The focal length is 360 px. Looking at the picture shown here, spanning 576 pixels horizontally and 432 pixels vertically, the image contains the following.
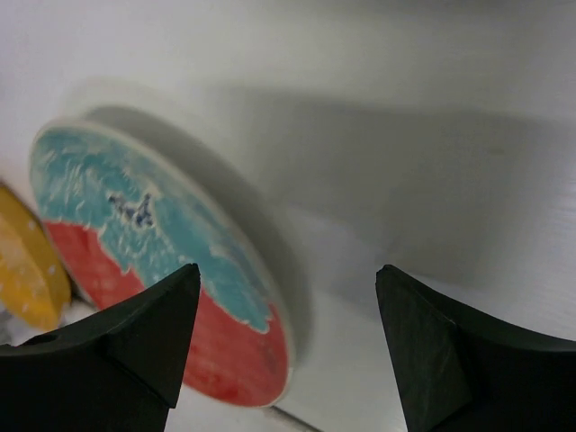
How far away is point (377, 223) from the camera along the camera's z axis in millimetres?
143

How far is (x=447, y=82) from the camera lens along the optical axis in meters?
0.105

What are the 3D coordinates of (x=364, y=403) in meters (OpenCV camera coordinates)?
(0.042, 0.110, 0.212)

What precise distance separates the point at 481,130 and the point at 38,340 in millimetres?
128

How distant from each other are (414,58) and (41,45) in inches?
8.04

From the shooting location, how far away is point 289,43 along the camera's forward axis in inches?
4.86

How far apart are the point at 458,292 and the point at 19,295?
1.561ft

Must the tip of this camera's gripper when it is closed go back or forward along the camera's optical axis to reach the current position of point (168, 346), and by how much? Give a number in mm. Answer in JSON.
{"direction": "back", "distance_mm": 39}

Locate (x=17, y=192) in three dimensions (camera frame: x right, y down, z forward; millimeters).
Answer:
(-260, -27, 329)

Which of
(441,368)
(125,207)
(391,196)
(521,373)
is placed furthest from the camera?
(125,207)

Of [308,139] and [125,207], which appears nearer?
[308,139]

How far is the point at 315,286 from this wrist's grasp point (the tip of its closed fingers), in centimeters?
3.7

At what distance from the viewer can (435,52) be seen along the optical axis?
0.336 feet

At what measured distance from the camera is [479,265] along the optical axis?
0.425ft

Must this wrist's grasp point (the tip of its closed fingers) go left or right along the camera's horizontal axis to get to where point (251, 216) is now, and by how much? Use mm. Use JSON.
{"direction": "left", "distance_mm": 19}

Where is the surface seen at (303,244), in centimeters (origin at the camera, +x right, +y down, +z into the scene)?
(0.4, 1.1, 17.0)

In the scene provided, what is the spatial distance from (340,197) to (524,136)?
66mm

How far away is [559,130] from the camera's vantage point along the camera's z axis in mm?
97

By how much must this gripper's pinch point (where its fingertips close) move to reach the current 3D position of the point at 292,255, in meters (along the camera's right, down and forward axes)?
(0.001, -0.004, 0.029)

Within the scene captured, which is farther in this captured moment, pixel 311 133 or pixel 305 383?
pixel 305 383

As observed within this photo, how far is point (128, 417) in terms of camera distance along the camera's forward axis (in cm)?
8.3

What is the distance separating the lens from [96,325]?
0.277ft

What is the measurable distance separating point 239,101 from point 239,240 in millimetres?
67

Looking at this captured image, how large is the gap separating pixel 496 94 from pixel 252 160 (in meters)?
0.097

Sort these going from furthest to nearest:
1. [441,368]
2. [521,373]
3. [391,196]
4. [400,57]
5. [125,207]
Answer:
[125,207] → [391,196] → [400,57] → [441,368] → [521,373]

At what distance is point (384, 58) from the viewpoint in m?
0.110

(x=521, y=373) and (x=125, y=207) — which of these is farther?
(x=125, y=207)
